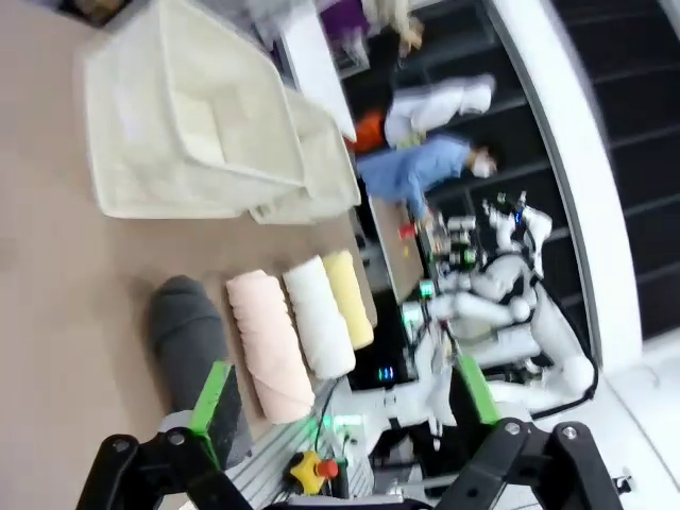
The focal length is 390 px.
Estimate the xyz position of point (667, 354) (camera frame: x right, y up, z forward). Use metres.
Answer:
(3.650, -1.040, 3.065)

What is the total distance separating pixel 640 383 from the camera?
2.902 m

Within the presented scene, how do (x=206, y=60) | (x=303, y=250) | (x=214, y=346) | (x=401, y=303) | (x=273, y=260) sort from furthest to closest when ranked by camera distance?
(x=401, y=303)
(x=303, y=250)
(x=273, y=260)
(x=206, y=60)
(x=214, y=346)

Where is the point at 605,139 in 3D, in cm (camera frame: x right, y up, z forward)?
(264.5, 120.7, 306.5)

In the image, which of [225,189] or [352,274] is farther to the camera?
[352,274]

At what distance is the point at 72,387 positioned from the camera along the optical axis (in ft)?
0.892

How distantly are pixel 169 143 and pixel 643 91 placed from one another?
4.439 m

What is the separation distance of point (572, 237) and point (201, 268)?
393.4 centimetres

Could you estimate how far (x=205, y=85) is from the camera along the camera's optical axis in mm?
533

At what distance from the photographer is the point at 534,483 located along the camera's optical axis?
90 millimetres

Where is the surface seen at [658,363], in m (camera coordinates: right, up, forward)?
(3.424, -1.107, 3.012)

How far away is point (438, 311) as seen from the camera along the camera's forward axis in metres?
2.059

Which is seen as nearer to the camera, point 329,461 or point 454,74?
point 329,461

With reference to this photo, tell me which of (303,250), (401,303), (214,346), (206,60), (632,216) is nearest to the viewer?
(214,346)

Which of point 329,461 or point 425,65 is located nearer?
point 329,461

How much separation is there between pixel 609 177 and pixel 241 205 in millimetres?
3879

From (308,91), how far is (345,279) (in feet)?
2.305

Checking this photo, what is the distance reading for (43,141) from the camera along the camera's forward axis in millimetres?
292

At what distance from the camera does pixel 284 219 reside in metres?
0.722

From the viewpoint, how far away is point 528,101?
130.97 inches

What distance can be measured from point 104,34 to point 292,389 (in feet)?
1.817

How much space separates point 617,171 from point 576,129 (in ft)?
2.024

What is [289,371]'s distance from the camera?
0.509 metres
